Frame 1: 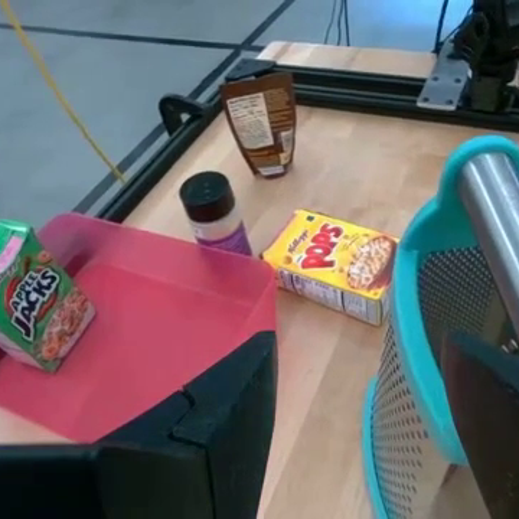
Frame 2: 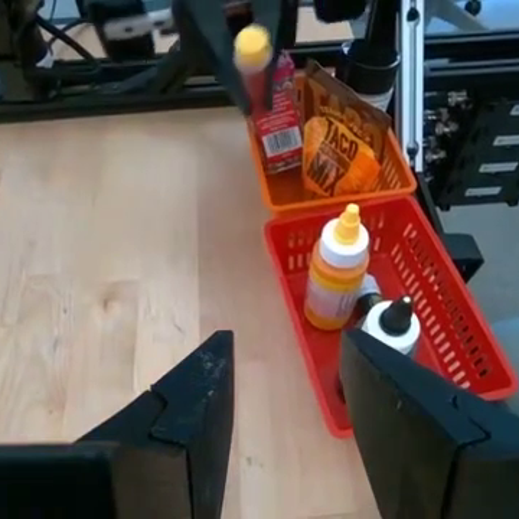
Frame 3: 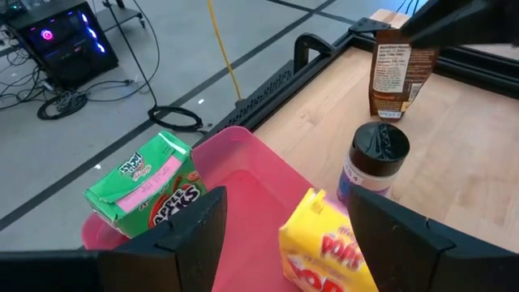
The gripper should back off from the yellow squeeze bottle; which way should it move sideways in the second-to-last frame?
left
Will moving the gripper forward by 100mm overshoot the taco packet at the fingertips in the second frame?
no
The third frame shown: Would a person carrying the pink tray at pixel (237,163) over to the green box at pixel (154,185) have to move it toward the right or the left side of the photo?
left
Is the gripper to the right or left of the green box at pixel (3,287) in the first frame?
right
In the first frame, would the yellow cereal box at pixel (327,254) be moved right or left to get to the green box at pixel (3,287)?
left
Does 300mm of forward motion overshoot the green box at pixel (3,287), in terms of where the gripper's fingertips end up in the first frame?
yes
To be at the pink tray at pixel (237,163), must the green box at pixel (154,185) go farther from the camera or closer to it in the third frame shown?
farther
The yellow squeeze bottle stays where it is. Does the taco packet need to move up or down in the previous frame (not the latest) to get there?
down
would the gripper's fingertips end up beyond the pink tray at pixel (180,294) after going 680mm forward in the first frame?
yes
